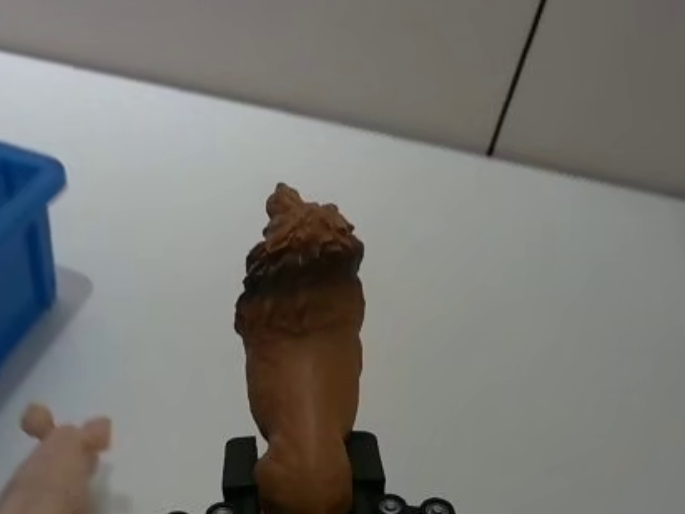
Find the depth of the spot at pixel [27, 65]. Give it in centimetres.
50.2
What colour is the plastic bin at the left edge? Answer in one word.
Blue
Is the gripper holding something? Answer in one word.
Yes
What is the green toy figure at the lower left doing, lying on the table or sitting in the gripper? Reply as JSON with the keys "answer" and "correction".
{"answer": "It is on the table, not in the gripper.", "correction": "The toy figure at the lower left is pink, not green."}
